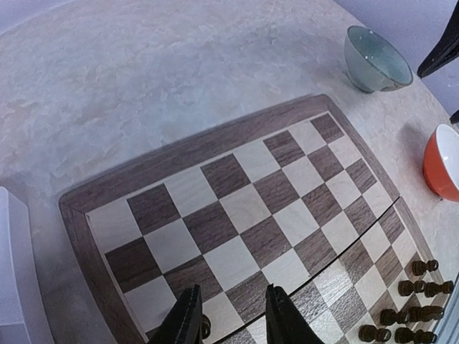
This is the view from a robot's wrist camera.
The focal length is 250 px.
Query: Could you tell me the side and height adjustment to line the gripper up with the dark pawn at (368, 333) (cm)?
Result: 11.0 right, then 9.6 down
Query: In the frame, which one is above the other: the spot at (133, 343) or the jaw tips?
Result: the jaw tips
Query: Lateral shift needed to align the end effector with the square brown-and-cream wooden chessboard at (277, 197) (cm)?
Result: 3.7 right
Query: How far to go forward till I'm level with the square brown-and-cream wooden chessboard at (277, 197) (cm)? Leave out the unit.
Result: 10.7
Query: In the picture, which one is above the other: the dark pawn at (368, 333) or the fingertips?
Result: the fingertips
